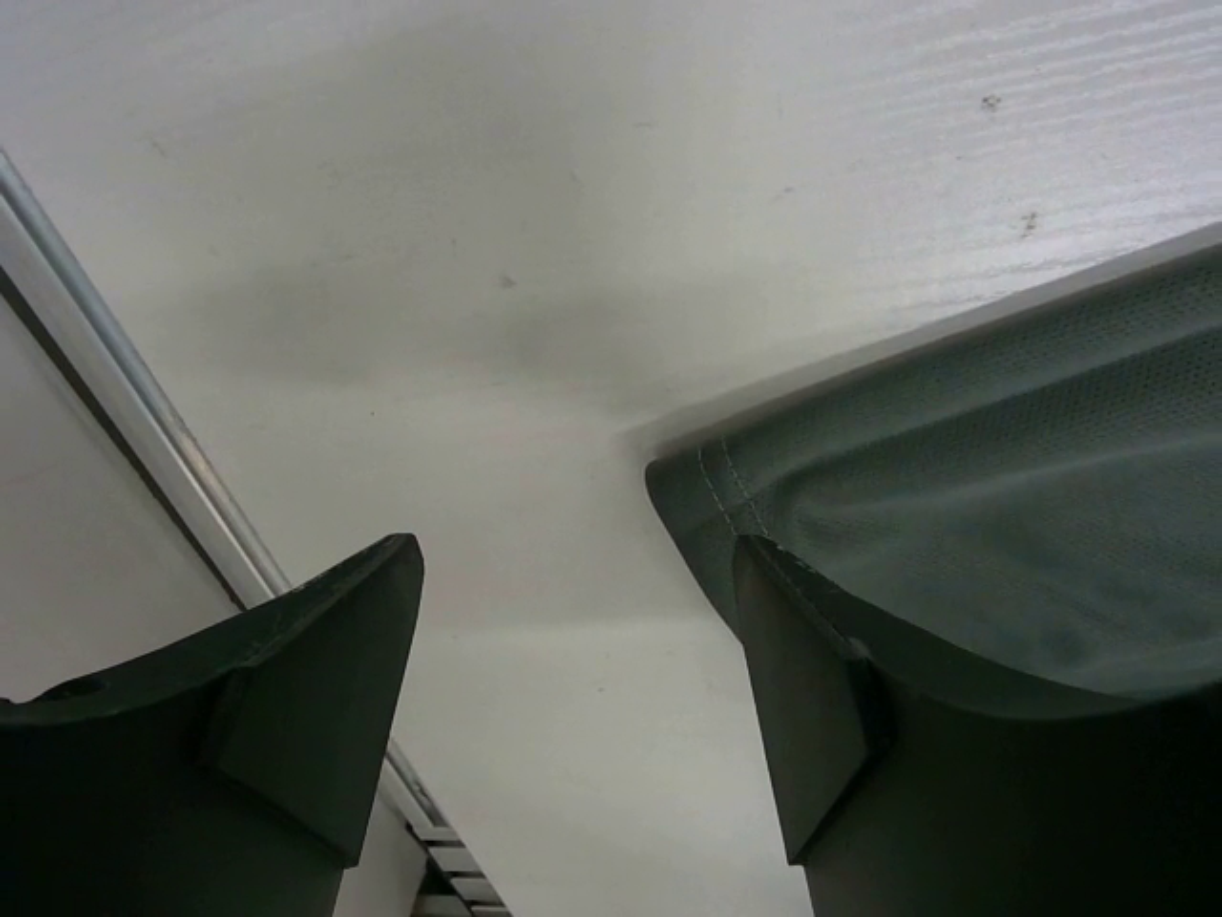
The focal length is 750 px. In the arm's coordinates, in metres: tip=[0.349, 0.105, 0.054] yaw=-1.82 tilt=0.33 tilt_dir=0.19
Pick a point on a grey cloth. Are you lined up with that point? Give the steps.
Grey cloth: at (1007, 486)
Spot straight below the gripper: (603, 440)
Offset right in the image ≈ 0.094 m
Offset up in the image ≈ -0.001 m
Image right, in the arm's axes = (cos(yaw), sin(yaw)) = (cos(-1.82), sin(-1.82)) = (-0.247, -0.969)
Image up, in the arm's axes = (-sin(yaw), cos(yaw)) = (0.969, -0.247)
Move = offset right * image right + offset up * image up = 0.094 * (-0.247, -0.969) + (-0.001) * (0.969, -0.247) = (-0.024, -0.091) m
Target = tip + move = (0.349, 0.105) + (-0.024, -0.091) = (0.325, 0.014) m
Length of the move = sqrt((-0.024)^2 + (-0.091)^2) = 0.094 m
Lined up (within 0.02 m)? 0.094 >= 0.02, so no
